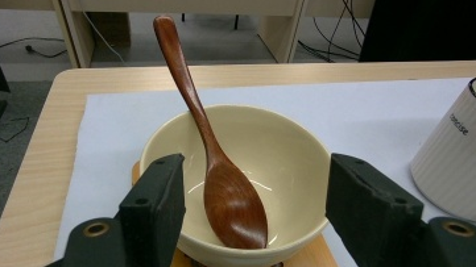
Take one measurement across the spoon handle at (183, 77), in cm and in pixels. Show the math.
Actual size ≈ 10.7 cm
Edges: (160, 16), (211, 151)
Apparent size = √((211 − 160)² + (151 − 16)²) = 144 px
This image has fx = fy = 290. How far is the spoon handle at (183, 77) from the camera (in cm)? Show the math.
Distance from the camera = focal length × actual size ÷ apparent size = 290 × 10.7 ÷ 144 = 21.5 cm
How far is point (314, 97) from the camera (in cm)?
36.7
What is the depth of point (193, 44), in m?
1.98
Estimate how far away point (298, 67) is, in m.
0.47
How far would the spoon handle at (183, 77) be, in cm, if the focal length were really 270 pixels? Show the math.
Distance from the camera = focal length × actual size ÷ apparent size = 270 × 10.7 ÷ 144 = 20.1 cm
